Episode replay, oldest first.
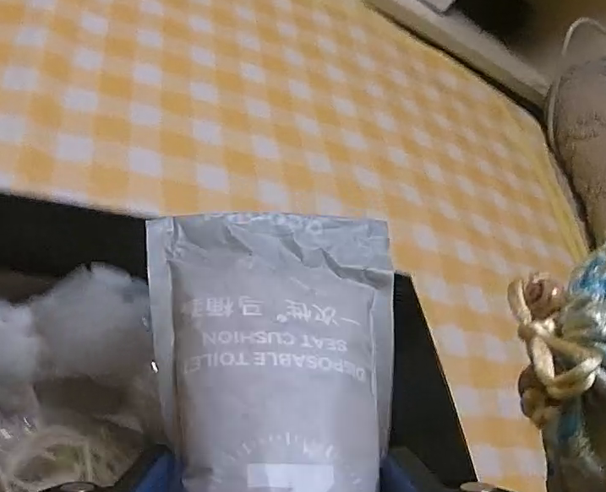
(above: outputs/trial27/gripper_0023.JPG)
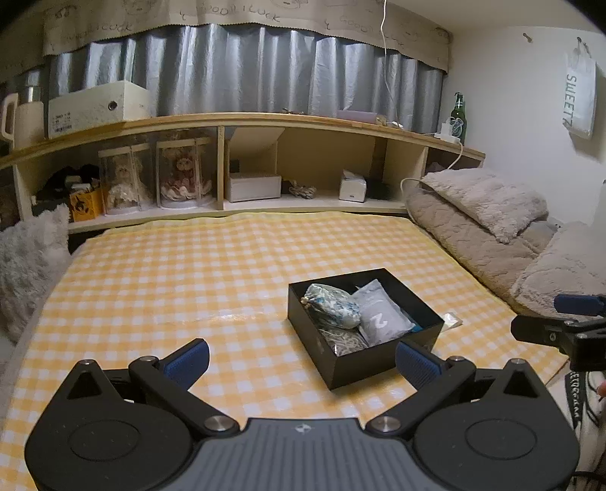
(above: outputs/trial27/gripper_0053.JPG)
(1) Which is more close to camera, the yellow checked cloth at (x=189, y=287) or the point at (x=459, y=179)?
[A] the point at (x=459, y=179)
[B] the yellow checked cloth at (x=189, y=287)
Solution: B
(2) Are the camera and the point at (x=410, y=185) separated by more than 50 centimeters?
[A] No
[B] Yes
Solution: B
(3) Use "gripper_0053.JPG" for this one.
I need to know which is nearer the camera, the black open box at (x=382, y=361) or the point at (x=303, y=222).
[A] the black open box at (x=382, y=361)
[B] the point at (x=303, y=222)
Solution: A
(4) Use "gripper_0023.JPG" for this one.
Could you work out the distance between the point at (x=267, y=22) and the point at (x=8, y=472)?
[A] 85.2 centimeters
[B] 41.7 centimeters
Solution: B
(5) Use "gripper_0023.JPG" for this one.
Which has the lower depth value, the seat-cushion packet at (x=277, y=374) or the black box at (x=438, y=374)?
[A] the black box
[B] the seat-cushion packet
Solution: B
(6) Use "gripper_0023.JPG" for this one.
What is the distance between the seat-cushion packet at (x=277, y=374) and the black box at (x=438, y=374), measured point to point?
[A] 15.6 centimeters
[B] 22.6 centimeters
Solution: A
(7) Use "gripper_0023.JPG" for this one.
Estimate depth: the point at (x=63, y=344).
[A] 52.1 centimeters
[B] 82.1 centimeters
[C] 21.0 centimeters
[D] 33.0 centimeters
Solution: C
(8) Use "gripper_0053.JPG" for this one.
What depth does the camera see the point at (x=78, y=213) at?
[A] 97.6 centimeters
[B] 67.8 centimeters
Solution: B
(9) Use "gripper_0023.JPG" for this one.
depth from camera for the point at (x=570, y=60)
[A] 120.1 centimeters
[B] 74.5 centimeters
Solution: B
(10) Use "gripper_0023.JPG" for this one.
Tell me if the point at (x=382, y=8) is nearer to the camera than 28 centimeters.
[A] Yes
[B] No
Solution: B
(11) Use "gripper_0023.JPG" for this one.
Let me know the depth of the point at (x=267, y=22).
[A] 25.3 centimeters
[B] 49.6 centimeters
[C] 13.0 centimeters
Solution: B
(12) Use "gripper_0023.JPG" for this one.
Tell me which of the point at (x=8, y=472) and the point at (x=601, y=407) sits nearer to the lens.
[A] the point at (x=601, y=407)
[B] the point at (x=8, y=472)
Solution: A
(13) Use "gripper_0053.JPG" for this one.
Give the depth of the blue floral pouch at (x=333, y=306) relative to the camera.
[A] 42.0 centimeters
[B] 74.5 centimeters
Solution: A
